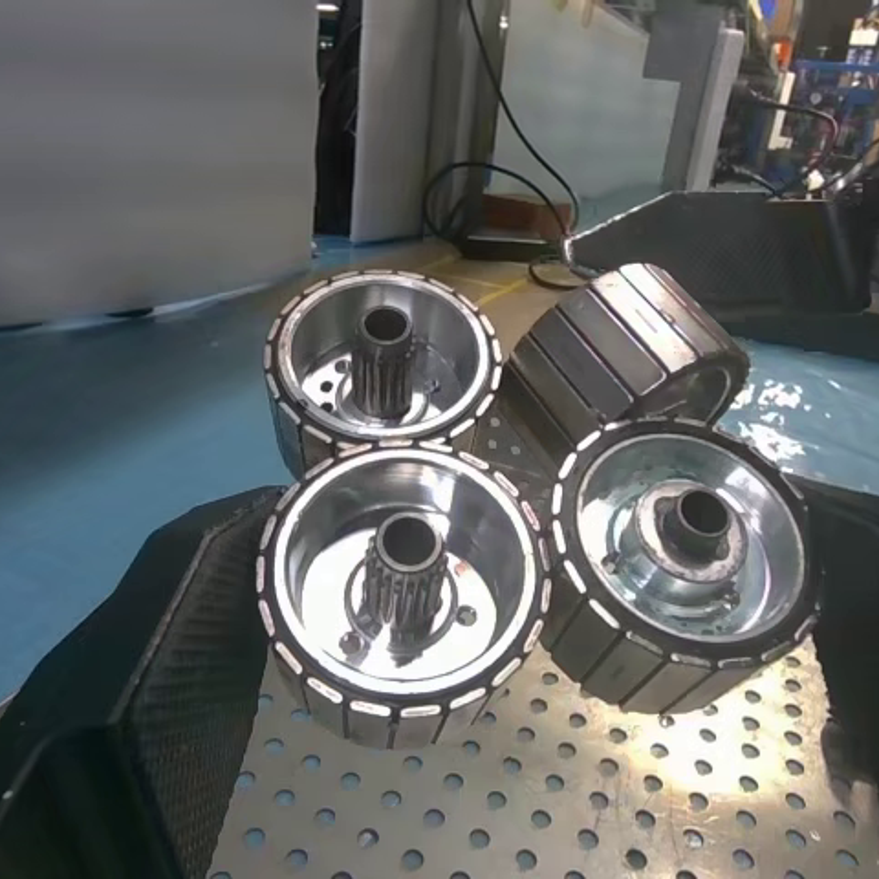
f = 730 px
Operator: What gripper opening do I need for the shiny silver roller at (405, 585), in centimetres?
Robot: around 3.4 centimetres
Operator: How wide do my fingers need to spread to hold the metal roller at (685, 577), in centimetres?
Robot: around 3.1 centimetres
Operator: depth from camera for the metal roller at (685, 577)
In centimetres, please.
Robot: around 8.0 centimetres
